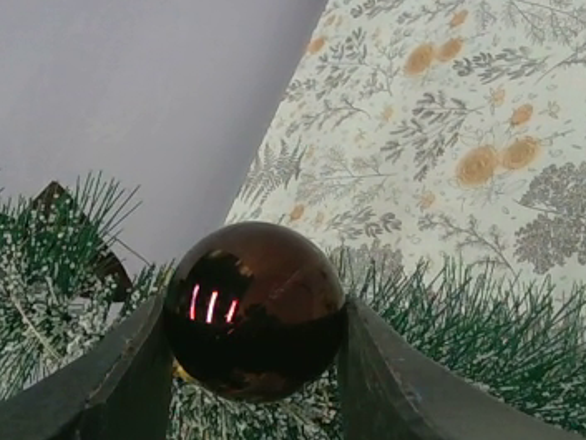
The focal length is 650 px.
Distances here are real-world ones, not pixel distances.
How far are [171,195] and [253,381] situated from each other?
2.642 feet

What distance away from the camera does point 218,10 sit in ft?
3.01

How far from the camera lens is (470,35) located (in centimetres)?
65.2

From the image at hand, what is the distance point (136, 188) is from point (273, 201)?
209 mm

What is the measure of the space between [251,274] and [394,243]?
19.21 inches

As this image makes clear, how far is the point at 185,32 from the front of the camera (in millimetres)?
893

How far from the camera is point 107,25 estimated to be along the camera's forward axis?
833 mm

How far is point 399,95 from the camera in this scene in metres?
0.69

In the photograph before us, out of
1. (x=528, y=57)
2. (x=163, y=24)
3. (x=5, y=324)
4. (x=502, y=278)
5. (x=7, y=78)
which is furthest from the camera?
(x=163, y=24)

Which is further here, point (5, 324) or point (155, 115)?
point (155, 115)

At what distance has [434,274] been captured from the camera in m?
0.55

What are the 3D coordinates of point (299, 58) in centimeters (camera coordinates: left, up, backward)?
(-0.9, 24.5, -99.8)

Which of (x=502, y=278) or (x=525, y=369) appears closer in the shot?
(x=525, y=369)

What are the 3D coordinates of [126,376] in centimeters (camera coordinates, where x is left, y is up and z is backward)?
(2.4, -2.3, -9.3)

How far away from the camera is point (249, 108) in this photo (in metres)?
0.96

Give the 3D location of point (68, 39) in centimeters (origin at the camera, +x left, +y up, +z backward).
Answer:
(28.3, 22.8, -80.8)

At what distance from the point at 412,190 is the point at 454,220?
0.220 ft

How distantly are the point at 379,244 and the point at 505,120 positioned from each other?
0.15 meters

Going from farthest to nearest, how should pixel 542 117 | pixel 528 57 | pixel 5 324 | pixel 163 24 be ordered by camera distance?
pixel 163 24
pixel 528 57
pixel 542 117
pixel 5 324

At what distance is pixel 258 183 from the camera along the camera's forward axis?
839mm

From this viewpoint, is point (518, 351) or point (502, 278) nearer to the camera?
point (518, 351)

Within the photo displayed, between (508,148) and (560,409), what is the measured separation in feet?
1.16

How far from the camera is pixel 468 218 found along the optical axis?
0.55m
